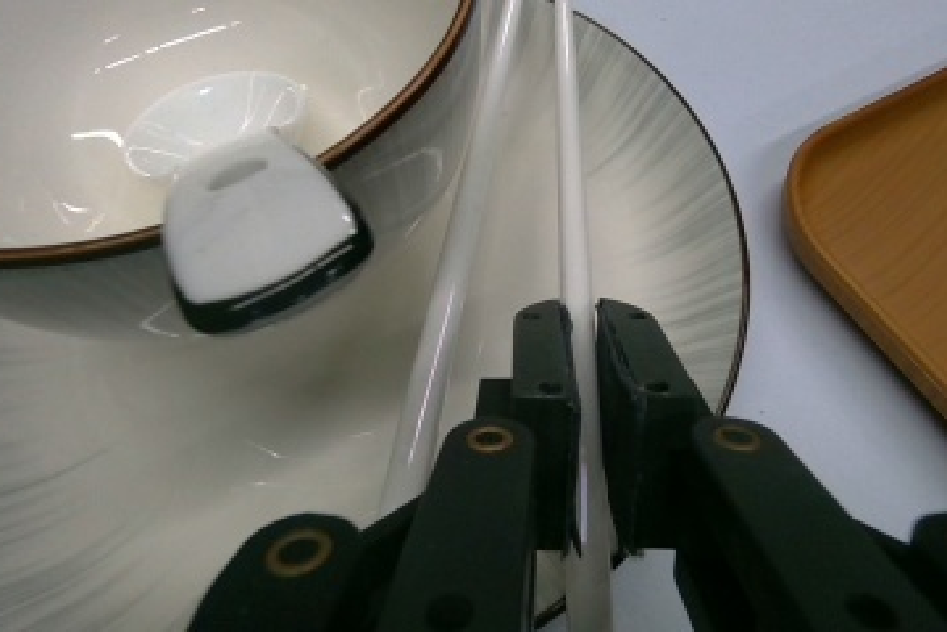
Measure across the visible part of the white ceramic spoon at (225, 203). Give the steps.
Actual size ≈ 1.5 cm
Endpoints: (165, 231), (313, 164)
Size in the image = √((313 - 165)² + (231 - 164)²) = 162 px
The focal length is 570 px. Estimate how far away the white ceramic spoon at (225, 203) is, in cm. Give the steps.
Distance from the camera = focal length · actual size / size in the image = 570 · 1.5 / 162 = 5.3 cm
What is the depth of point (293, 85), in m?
0.139
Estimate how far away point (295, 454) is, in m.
0.123
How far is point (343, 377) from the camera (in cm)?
13.2
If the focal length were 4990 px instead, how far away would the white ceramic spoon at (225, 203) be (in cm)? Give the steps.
Distance from the camera = focal length · actual size / size in the image = 4990 · 1.5 / 162 = 46.2 cm
